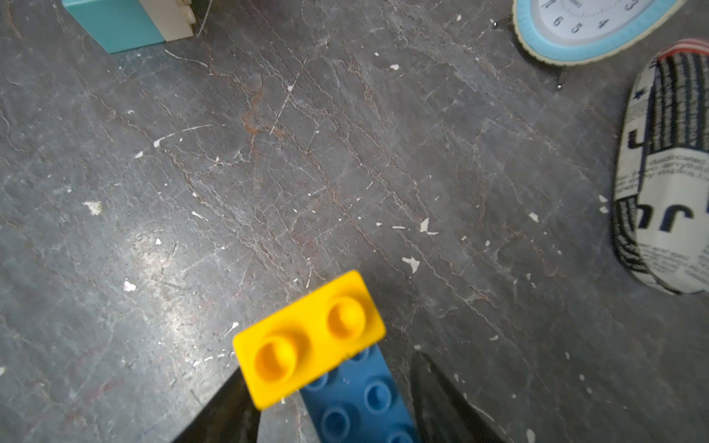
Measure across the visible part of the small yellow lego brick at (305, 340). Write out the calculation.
True size ≈ 3.1 cm
Edge pixels: (243, 375), (373, 302)
Size in pixels = sqrt((373 - 243)^2 + (375 - 302)^2) = 149 px
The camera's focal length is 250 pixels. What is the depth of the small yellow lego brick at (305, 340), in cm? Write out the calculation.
Depth = focal length * true size / size in pixels = 250 * 3.1 / 149 = 5.2 cm
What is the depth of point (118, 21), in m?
0.153
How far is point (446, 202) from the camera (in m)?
0.165
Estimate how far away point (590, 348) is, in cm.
15.3
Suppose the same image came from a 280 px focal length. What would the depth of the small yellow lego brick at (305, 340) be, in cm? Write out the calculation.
Depth = focal length * true size / size in pixels = 280 * 3.1 / 149 = 5.8 cm
